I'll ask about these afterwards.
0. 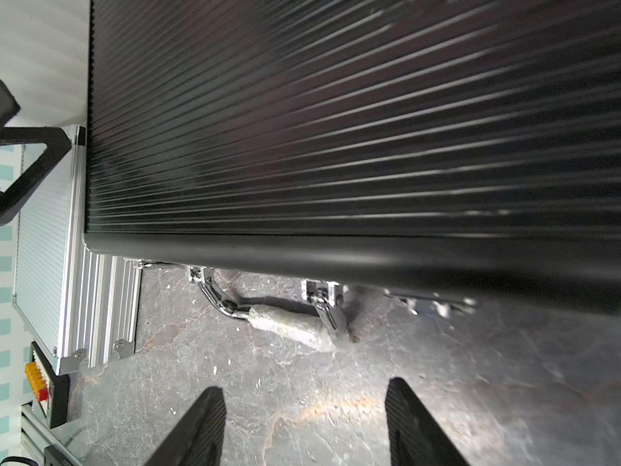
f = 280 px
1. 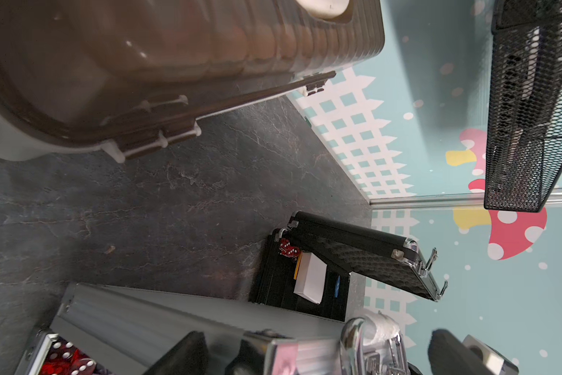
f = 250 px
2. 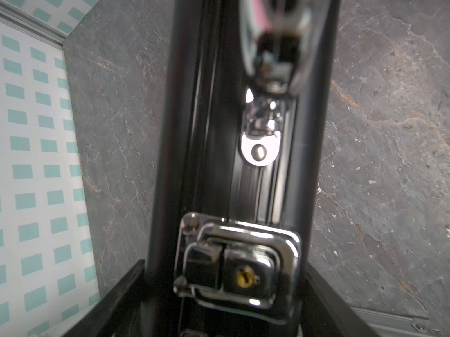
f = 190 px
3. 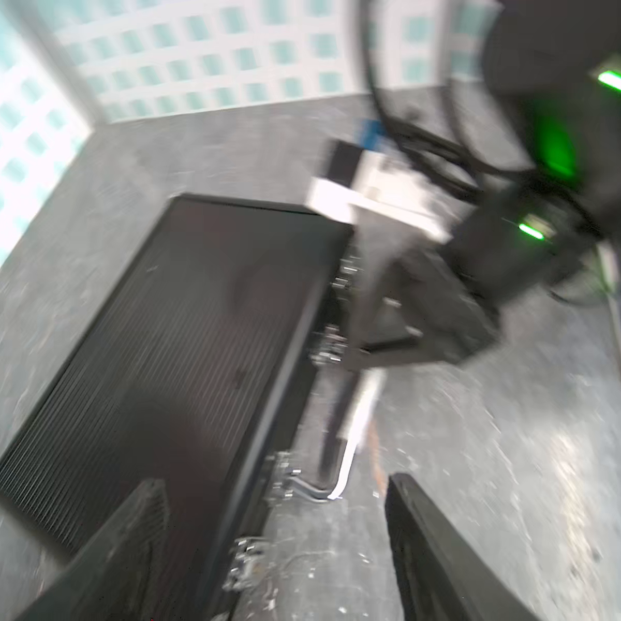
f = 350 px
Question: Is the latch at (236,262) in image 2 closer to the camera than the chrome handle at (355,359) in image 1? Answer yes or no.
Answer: Yes

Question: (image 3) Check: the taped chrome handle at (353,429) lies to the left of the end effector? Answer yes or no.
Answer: No

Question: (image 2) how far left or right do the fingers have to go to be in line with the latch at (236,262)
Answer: 0.5 cm to the right

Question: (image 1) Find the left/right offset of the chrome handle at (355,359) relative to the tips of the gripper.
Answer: 1.8 cm to the right

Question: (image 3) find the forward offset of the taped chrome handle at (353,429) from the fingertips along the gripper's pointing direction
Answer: 13.7 cm

